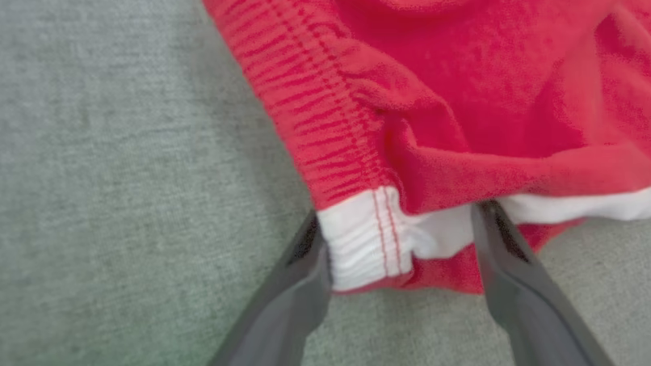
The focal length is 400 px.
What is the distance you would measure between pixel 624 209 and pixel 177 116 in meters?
0.146

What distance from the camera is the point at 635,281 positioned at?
0.459ft

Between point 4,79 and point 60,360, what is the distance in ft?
0.203

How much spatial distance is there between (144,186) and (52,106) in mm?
27

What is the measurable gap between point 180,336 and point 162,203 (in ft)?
0.097

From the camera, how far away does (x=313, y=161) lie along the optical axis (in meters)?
0.098

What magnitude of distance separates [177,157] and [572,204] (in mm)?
113

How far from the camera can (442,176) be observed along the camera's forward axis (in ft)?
0.315

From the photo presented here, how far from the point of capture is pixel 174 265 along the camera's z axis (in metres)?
0.098

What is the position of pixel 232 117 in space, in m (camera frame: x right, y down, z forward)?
(-0.024, -0.017, 0.106)

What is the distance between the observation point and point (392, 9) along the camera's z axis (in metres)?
0.097

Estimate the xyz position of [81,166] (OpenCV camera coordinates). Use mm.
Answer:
(-53, -4, 95)

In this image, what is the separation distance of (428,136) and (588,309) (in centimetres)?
9.2

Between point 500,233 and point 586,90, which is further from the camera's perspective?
point 586,90

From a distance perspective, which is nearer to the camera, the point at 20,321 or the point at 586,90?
the point at 20,321

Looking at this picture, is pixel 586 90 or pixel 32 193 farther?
pixel 586 90

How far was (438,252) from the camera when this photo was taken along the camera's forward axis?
0.107 m

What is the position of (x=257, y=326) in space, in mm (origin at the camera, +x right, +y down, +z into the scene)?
(-12, 25, 74)

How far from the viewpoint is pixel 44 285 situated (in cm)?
9.1

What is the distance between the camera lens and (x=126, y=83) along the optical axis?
102 millimetres

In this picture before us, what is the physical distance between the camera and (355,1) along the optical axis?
98 millimetres
